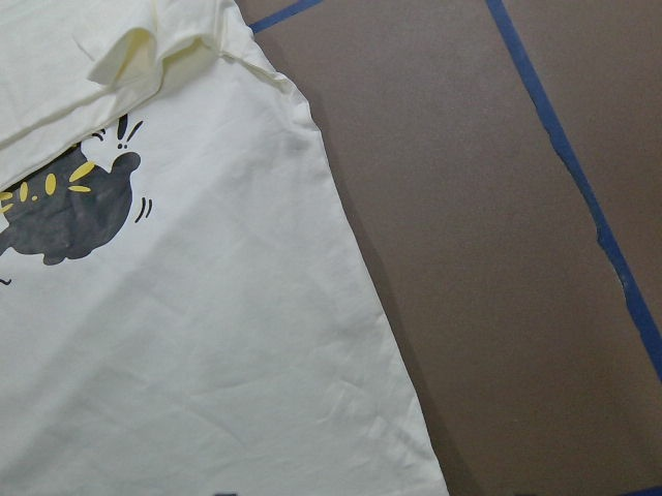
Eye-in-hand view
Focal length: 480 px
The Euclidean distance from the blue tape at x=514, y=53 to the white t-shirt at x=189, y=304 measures 11.5 inches.
